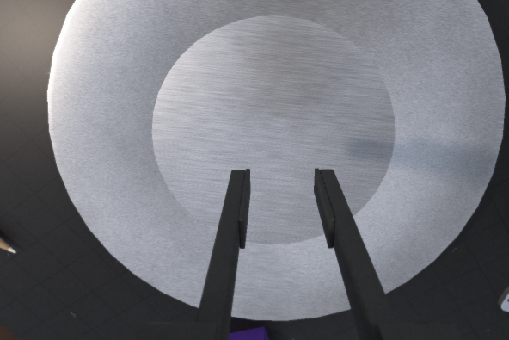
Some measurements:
Q1. State whether pixel (351, 69) appears left or right of the gripper.
A1. Right.

Q2. What vertical jog, in the gripper frame, puts the fingertips in line with the plate at (277, 102) in cm?
A2. Up 2.1 cm.

Q3. Horizontal and vertical move so the jaws point at pixel (129, 327) in cm?
A3. Left 12.1 cm / down 17.1 cm.

Q4. How much approach distance remains between the fingertips and pixel (351, 69) in cm?
A4. Approx. 6.1 cm.

Q5. Determine the axial distance between the fingertips and the plate at (277, 102). Give it in cm.
A5. Approx. 6.1 cm.

